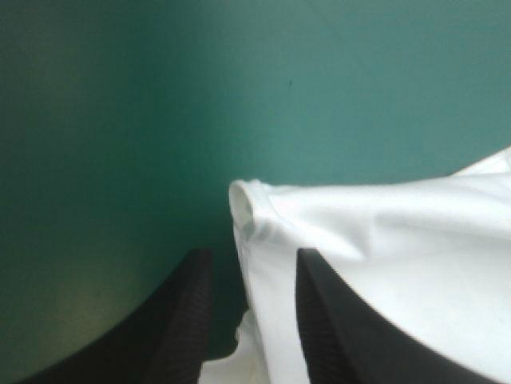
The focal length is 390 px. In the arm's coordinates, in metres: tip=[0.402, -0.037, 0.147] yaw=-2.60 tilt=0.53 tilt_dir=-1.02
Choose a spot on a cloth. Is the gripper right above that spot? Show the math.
Cloth: at (421, 248)
Spot straight below the gripper: (256, 261)
Error right in the picture ≈ 0.081 m
Error up in the picture ≈ 0.005 m
Picture right, in the arm's axes = (cos(yaw), sin(yaw)) = (cos(-2.60), sin(-2.60)) = (-0.857, -0.516)
Picture up, in the arm's axes = (-sin(yaw), cos(yaw)) = (0.516, -0.857)
Move = error right * picture right + error up * picture up = 0.081 * (-0.857, -0.516) + 0.005 * (0.516, -0.857) = (-0.067, -0.046) m
Target = tip + move = (0.402, -0.037) + (-0.067, -0.046) = (0.335, -0.083) m
Distance to move = sqrt((-0.067)^2 + (-0.046)^2) = 0.081 m
Lined up (within 0.02 m)? 0.081 >= 0.02, so no
